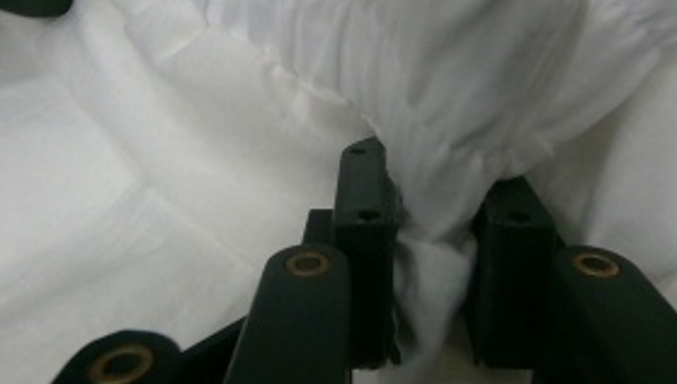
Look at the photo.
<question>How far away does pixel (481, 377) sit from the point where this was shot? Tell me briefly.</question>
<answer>From the viewpoint of this photo, pixel (481, 377) is 8.4cm away.</answer>
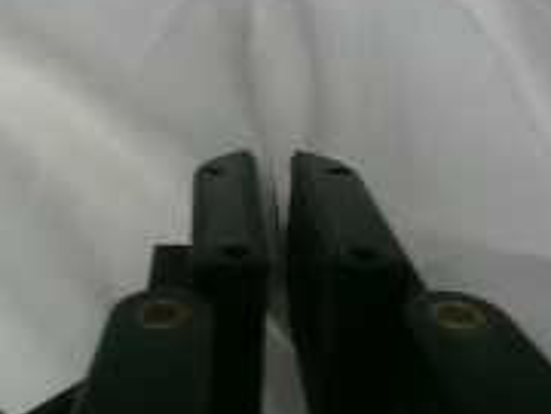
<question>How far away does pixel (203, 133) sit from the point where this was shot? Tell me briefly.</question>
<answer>From the viewpoint of this photo, pixel (203, 133) is 15.7cm away.</answer>
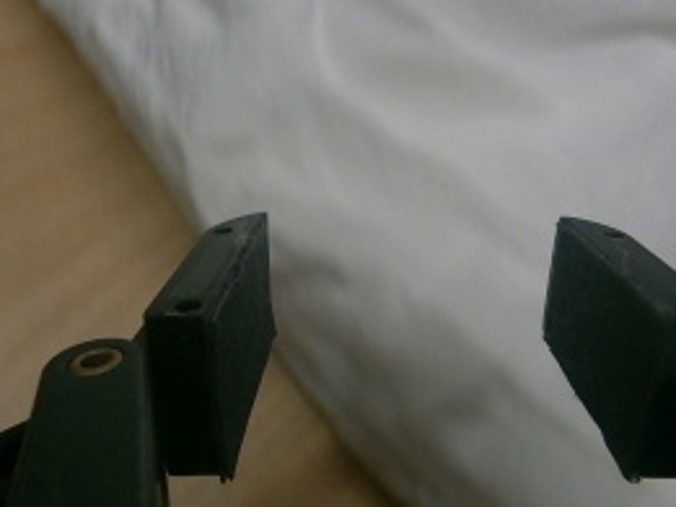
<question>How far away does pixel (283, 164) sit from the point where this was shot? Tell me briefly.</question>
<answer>From the viewpoint of this photo, pixel (283, 164) is 20.2cm away.</answer>
